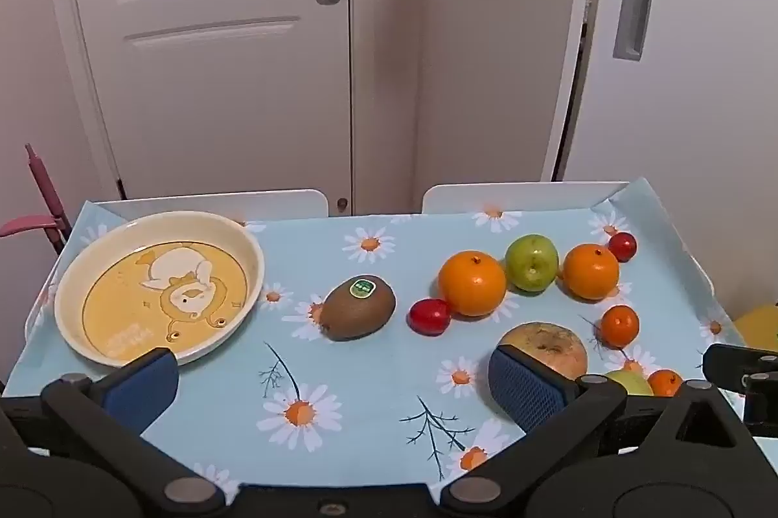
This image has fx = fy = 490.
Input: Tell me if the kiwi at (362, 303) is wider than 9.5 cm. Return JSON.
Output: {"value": false}
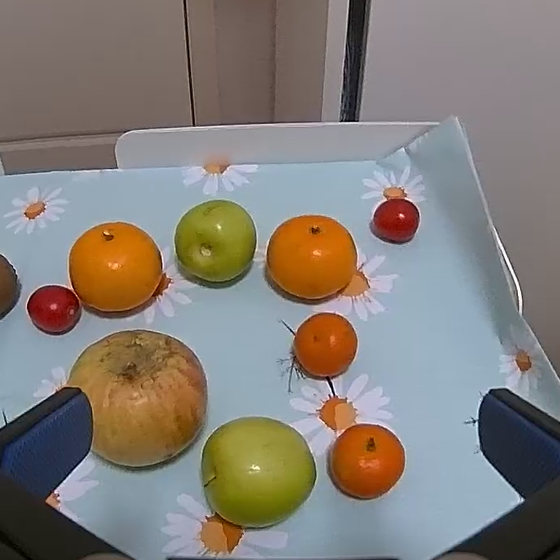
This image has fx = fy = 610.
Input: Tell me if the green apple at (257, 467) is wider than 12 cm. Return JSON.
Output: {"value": false}
